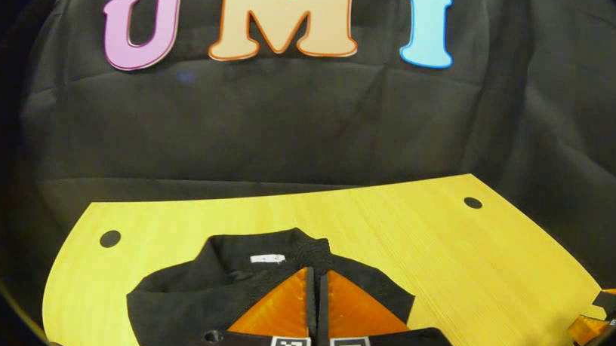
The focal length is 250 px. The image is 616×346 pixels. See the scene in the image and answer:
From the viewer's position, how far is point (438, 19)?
15.67 inches

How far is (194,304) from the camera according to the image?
23.7cm

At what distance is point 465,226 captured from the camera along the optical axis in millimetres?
410

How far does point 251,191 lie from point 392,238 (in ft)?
1.28

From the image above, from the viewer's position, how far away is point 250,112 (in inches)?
20.40

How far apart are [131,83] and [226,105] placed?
275 mm

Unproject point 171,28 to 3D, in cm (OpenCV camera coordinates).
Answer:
(-32.0, -37.2, 38.1)

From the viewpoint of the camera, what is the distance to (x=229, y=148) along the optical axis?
1.848 ft

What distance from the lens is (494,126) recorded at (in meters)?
0.58

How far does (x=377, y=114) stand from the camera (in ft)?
1.75

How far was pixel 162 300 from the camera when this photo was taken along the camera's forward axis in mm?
232

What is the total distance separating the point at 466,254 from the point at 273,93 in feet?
1.77

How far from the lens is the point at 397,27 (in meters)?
0.42

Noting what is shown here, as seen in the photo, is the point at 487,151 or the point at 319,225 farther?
the point at 487,151

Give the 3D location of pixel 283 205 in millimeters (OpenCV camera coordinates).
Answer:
(-51, 76, 485)

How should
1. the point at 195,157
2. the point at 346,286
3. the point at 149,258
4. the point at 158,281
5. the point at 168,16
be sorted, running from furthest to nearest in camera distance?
the point at 195,157, the point at 168,16, the point at 149,258, the point at 158,281, the point at 346,286

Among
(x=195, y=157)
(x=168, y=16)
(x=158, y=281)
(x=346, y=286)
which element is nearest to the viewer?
(x=346, y=286)

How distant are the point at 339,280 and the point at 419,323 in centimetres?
22.8

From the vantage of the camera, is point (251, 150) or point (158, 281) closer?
point (158, 281)

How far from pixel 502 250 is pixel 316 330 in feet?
1.53

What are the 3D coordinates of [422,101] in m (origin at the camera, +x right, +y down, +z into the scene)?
(0.281, -0.202, 0.518)

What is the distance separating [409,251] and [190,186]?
56.6 centimetres
